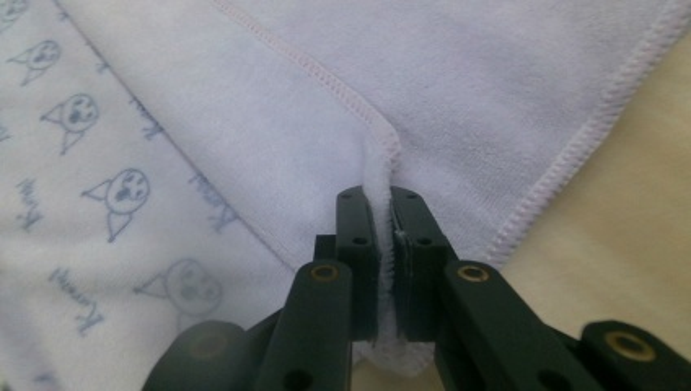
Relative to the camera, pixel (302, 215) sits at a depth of 111 mm.
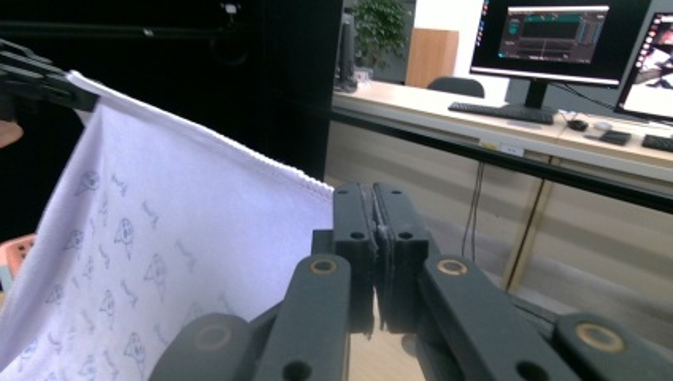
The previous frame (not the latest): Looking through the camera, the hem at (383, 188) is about 100 mm away.
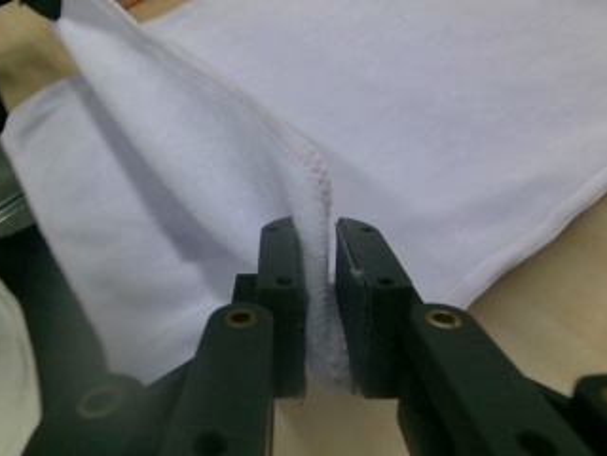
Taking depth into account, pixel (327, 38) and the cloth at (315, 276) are 251 mm apart.
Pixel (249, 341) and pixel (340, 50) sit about 264 mm from each other.
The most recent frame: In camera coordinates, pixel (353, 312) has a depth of 81 mm.
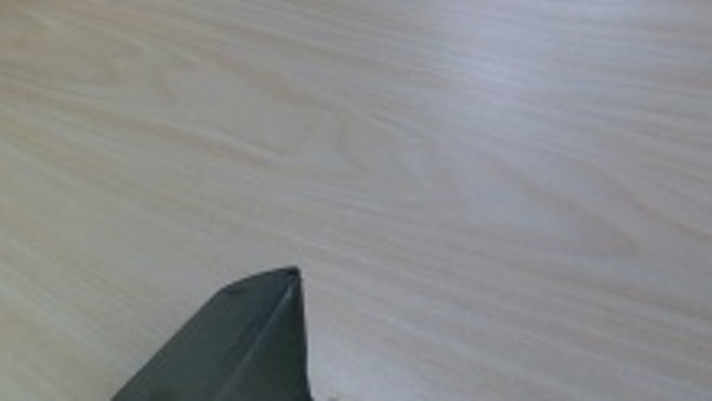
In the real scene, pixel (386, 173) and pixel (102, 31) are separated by 202 mm, point to point.
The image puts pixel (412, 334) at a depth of 187 mm.
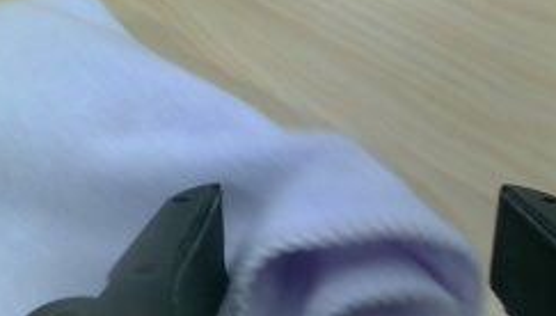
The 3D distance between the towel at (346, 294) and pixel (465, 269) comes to 32 mm.
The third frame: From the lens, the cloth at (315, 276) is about 94 mm away.
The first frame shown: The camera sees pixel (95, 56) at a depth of 183 mm.
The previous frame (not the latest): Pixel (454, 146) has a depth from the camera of 240 mm.
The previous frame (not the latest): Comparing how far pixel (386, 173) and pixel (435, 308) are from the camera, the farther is pixel (386, 173).
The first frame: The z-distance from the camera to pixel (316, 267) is 72 mm.
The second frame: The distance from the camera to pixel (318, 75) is 1477 mm.
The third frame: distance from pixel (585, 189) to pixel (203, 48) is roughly 277 mm
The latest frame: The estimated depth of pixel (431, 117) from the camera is 162 mm.
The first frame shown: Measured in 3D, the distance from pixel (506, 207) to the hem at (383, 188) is 34 mm.
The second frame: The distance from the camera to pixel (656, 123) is 1424 mm.
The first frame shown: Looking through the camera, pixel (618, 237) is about 116 mm away.
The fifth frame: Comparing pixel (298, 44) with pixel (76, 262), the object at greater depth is pixel (298, 44).
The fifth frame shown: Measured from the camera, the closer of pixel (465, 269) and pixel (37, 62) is pixel (465, 269).
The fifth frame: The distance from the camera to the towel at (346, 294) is 94 mm.
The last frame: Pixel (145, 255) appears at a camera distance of 75 mm.
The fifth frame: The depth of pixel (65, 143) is 134 mm.
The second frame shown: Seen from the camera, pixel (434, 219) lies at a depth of 1682 mm.
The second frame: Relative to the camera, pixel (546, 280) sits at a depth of 1578 mm.
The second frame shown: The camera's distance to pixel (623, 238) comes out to 1232 mm.
